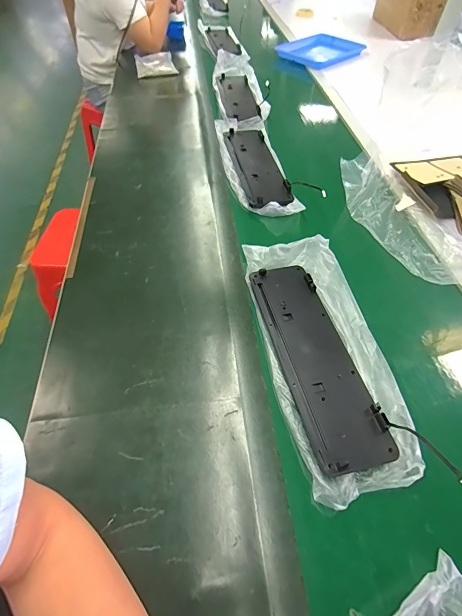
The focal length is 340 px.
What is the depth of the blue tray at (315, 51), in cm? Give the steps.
Edge pixels: (275, 50), (365, 46)
Physical span ~ 38.0 cm
Apparent span = sqrt((365 - 275)**2 + (50 - 46)**2) = 90 px
Depth = focal length * physical span / apparent span = 340 * 38.0 / 90 = 143.6 cm
